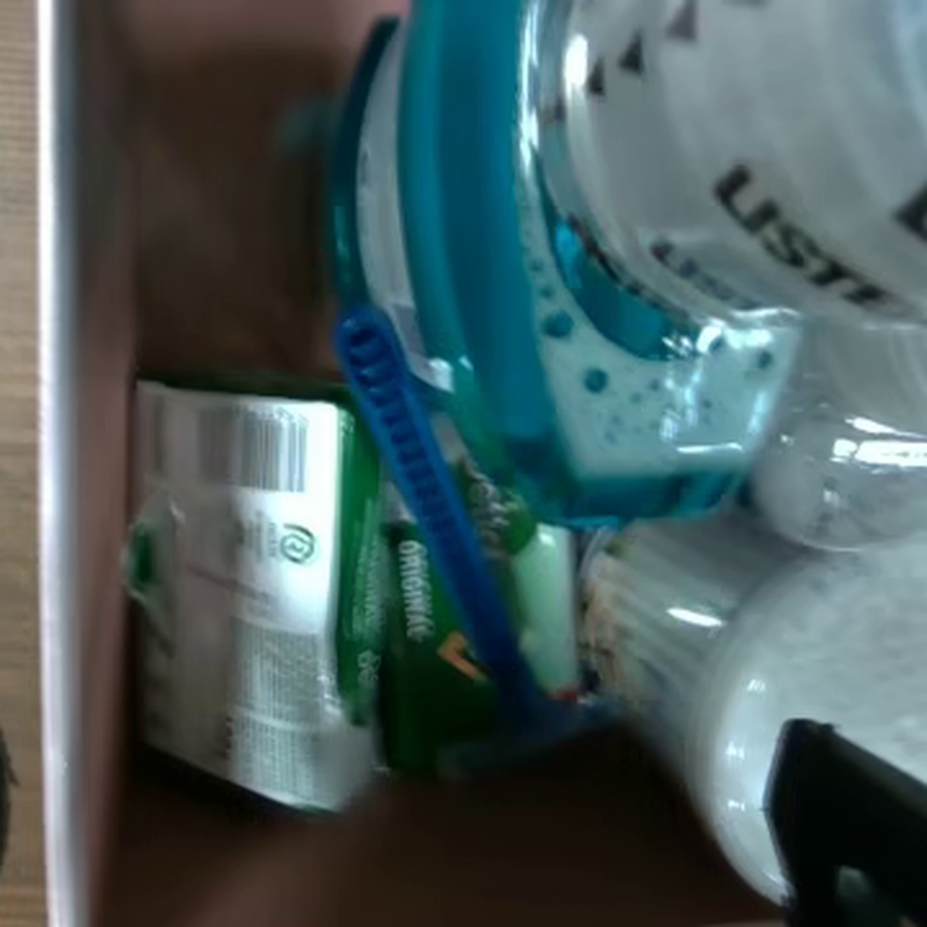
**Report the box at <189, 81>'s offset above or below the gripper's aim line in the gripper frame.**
67 mm up

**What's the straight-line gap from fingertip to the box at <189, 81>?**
159 mm

